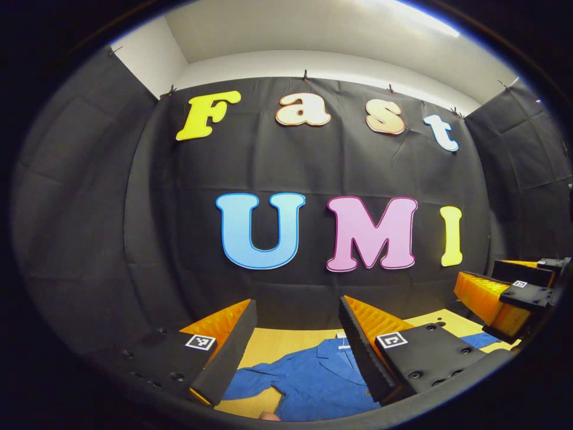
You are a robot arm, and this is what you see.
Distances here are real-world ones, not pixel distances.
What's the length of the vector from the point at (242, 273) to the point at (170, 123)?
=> 35.3 in.
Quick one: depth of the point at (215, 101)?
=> 29.1 in.
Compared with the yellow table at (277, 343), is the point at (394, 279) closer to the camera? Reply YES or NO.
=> NO.
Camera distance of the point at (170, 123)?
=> 29.3 in.
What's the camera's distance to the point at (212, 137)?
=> 27.8 in.
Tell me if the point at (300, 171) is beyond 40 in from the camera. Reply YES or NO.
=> NO.
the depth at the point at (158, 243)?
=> 26.5 in.
